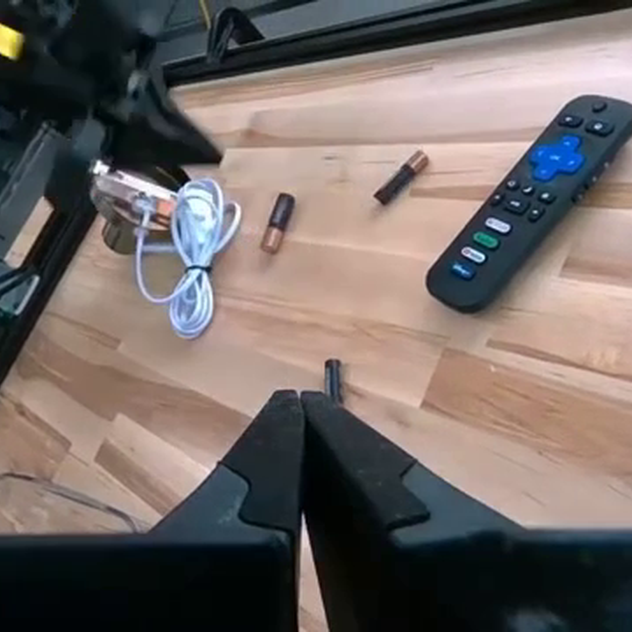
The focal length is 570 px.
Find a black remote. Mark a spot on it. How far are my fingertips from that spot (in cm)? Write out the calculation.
Where the fingertips would meet: pixel (305, 414), depth ~ 10.9 cm
Black remote: pixel (562, 165), depth ~ 30.4 cm
Forward = object depth - fingertip depth = 30.4 - 10.9 = 19.5 cm
Right of the fingertips ~ 15.7 cm
Down from the fingertips ~ -10.0 cm
Straight-line distance = sqrt(forward**2 + right**2 + down**2) = sqrt(19.5**2 + 15.7**2 + (-10.0)**2) = 27.0 cm
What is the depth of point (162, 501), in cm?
40.6
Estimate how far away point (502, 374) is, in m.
0.30
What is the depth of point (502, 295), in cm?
31.5
